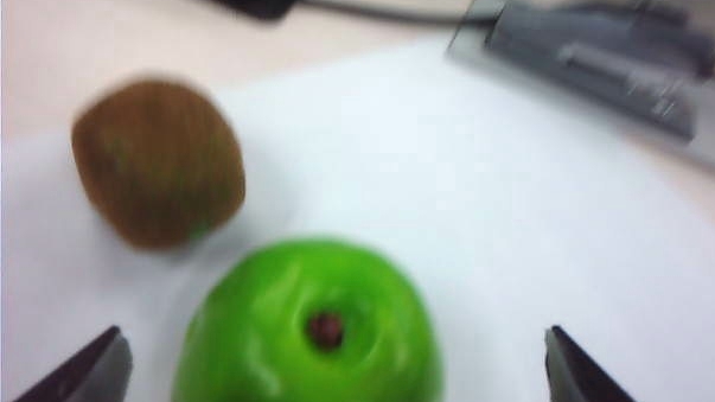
Question: is the gripper right of the kiwi near [157, 159]
Answer: yes

Question: how far the apple near [310, 332] from gripper fingers
Use inches.
Answer: 1.7

Question: What's the approach-axis offset to the grey stapler near [615, 64] from the fingertips (inches)?
Answer: 9.2

Question: What lateral correction lines the TCP up with the grey stapler near [615, 64] (inches)? Count right as positive.
Answer: 5.5

Question: From the fingertips, how far forward (along the gripper axis) is the kiwi near [157, 159] (inches)?
Answer: 3.5

